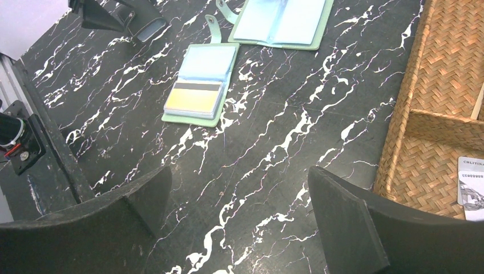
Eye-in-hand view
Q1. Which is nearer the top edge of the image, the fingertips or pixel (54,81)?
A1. Pixel (54,81).

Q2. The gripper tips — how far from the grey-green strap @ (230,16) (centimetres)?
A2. 39.4 centimeters.

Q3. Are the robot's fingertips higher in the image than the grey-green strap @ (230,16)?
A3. No.

